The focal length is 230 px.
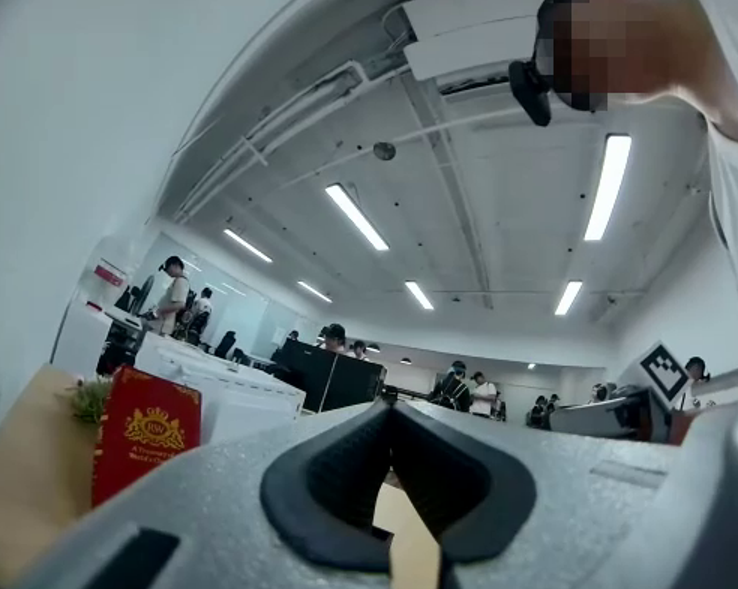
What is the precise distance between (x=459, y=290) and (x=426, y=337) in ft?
4.771

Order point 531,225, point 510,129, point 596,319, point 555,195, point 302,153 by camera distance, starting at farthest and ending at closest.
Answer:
point 596,319, point 302,153, point 531,225, point 555,195, point 510,129

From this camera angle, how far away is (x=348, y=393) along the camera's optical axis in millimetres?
1578

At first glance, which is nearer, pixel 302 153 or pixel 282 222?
pixel 302 153

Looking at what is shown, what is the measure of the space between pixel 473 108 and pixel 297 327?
6.045 meters

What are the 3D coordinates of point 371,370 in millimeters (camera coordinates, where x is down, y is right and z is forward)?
(566, 12, 1627)

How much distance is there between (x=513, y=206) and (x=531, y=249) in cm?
98.6

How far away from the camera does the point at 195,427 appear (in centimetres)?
35.1

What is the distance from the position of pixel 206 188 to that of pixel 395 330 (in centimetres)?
494.9

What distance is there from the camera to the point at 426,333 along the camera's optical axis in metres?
5.549

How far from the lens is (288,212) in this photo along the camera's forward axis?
4513 millimetres

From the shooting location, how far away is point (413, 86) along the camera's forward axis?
1.622 meters

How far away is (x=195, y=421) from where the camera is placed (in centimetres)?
35.9

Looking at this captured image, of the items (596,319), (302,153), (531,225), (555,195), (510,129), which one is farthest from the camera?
(596,319)

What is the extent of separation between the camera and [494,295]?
4.744 meters

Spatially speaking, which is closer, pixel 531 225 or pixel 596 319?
pixel 531 225

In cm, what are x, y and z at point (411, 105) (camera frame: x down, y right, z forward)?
(-180.3, 37.1, 174.9)

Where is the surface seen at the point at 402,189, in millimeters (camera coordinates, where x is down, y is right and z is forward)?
(-1535, 474, 3088)

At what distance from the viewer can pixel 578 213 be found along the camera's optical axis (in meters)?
2.114

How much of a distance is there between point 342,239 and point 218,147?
291.8cm

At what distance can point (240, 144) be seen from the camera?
6.440ft

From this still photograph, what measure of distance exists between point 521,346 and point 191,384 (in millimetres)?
5906

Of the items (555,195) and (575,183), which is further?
(555,195)
